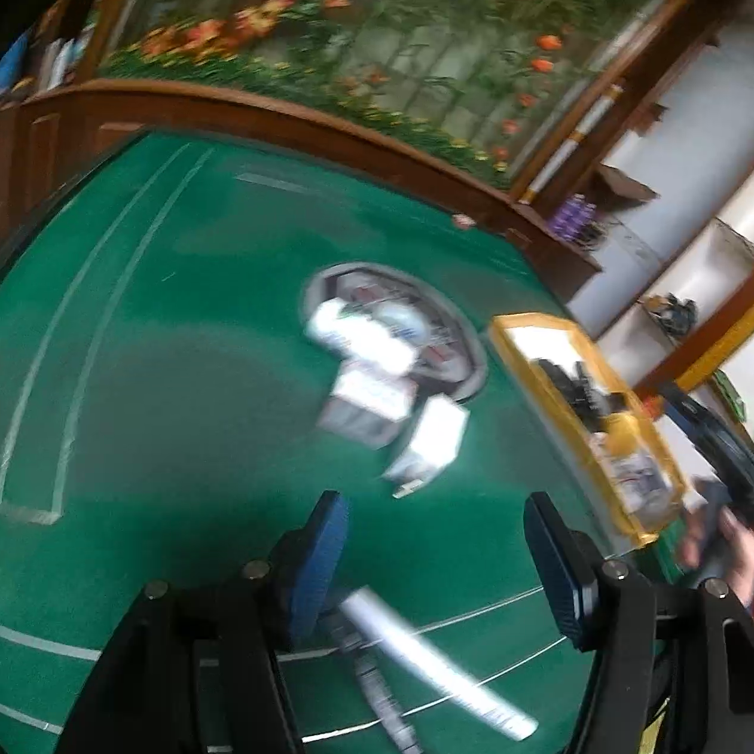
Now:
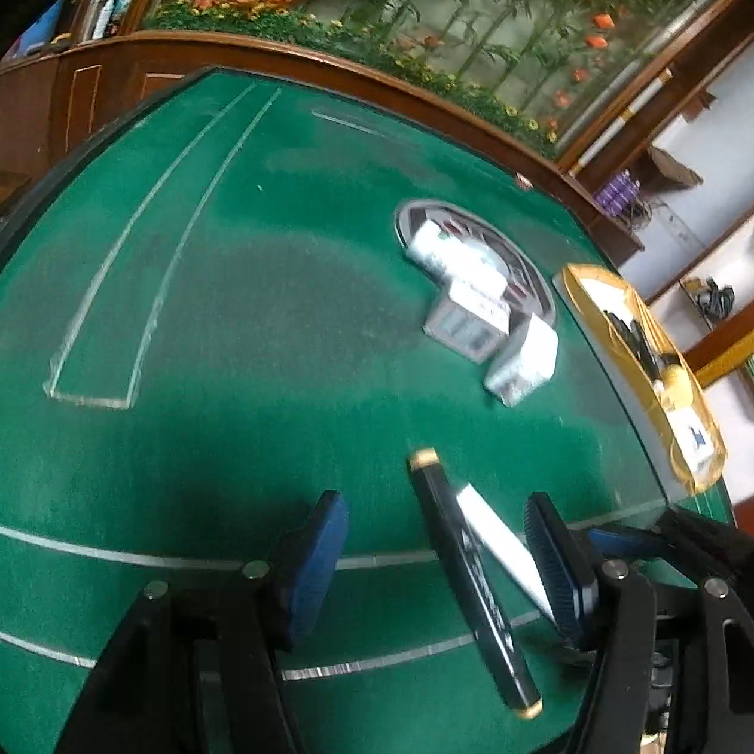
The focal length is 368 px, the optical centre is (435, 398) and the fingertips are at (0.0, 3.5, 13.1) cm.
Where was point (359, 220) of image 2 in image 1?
[267, 300]
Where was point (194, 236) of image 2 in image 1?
[104, 342]
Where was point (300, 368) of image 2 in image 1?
[197, 476]
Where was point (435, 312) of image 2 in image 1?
[328, 403]
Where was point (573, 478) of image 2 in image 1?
[489, 557]
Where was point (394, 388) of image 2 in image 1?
[288, 491]
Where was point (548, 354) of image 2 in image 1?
[448, 438]
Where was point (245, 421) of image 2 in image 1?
[151, 530]
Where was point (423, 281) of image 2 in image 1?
[325, 363]
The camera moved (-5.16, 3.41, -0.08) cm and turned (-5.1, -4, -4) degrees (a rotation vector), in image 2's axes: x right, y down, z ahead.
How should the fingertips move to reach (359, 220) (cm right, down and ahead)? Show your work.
Same point in image 1: (267, 300)
Lens distortion: too large to triangulate
Depth by eye ≈ 27.9 cm
Right of the camera ≈ -6.4 cm
Down from the camera ≈ -15.0 cm
Offset = (right, down, depth) − fingertips = (-6.4, -15.0, 27.9) − (0.0, 3.5, 13.1) = (-6.4, -18.5, 14.8) cm
If I closed now, would that point be between the fingertips? no
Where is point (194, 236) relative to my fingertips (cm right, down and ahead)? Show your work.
Same point in image 1: (104, 342)
Lens distortion: too large to triangulate
Depth by eye ≈ 18.0 cm
Right of the camera ≈ -15.3 cm
Down from the camera ≈ -10.3 cm
Offset = (right, down, depth) − fingertips = (-15.3, -10.3, 18.0) − (0.0, 3.5, 13.1) = (-15.3, -13.8, 4.9) cm
If I closed now, would that point be between the fingertips? no
